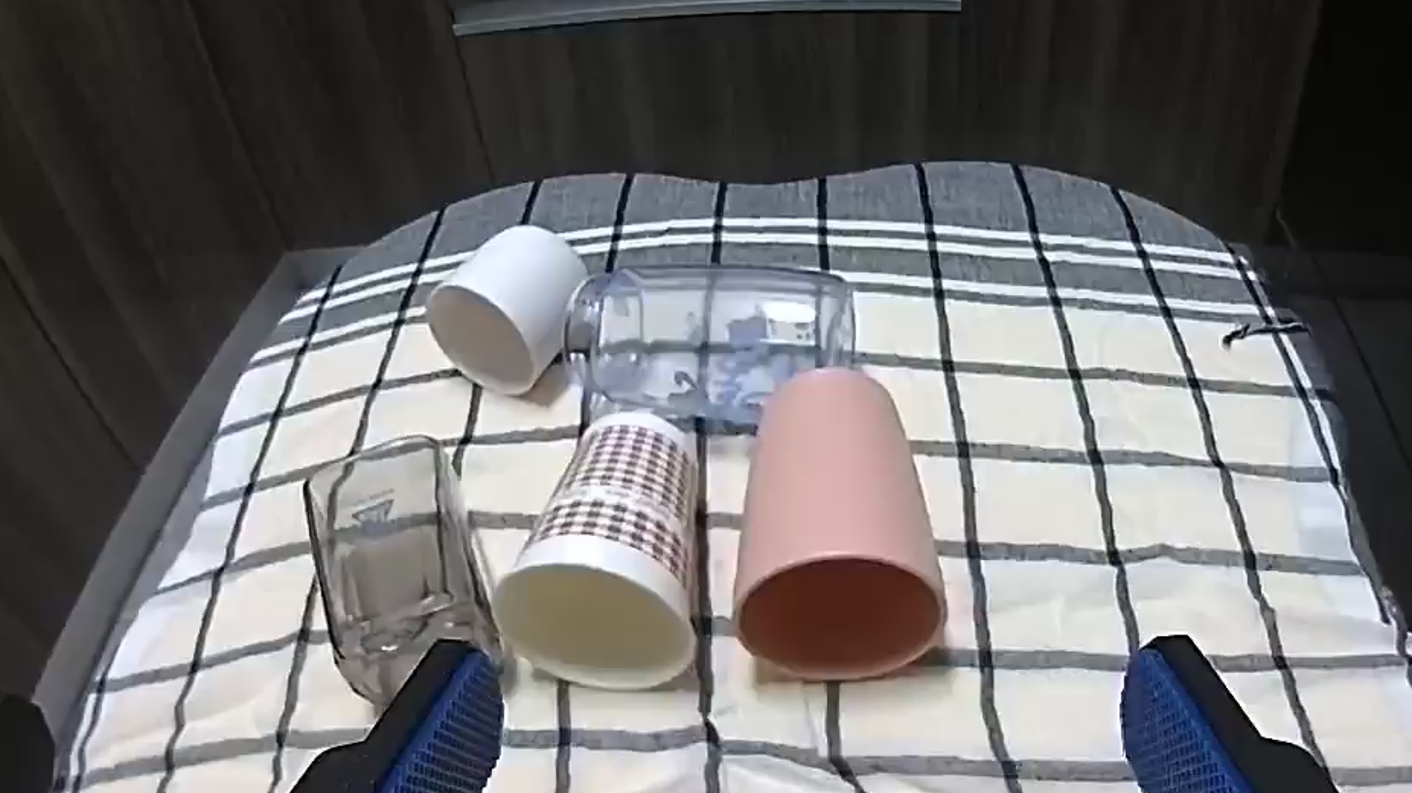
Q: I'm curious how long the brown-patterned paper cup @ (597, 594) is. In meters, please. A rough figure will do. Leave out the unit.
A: 0.10
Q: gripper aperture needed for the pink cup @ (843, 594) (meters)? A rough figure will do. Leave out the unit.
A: 0.06
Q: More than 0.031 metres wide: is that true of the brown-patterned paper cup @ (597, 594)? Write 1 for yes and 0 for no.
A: 1
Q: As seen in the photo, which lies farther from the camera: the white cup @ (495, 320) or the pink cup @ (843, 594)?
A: white cup
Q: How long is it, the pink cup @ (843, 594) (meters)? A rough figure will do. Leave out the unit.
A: 0.12
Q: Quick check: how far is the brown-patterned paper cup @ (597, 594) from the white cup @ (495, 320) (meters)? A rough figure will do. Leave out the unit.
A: 0.17
